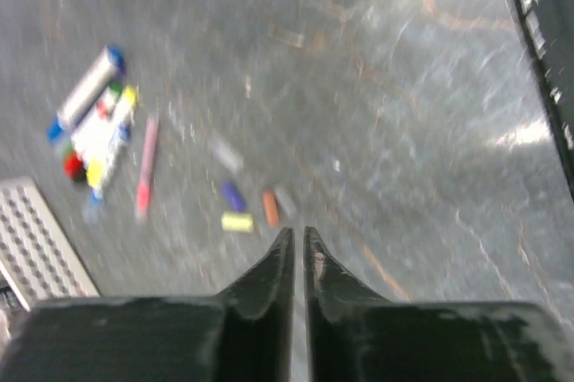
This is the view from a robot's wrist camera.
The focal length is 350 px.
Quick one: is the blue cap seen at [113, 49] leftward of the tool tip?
Yes
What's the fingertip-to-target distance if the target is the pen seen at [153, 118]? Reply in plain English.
The distance from the fingertips to the pen seen at [153, 118] is 27.3 cm.
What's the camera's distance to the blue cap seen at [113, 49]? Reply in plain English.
Measured from the camera, the blue cap seen at [113, 49] is 34.6 cm away.
